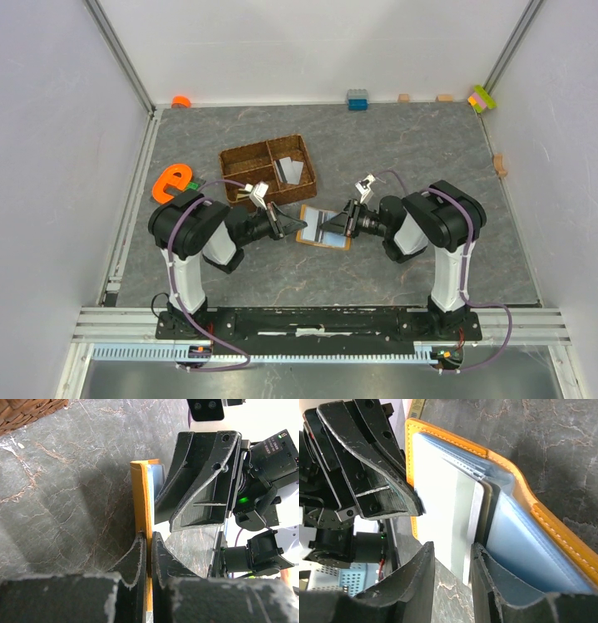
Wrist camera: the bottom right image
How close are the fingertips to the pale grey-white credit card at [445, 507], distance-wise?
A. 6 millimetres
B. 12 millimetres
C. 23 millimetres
C
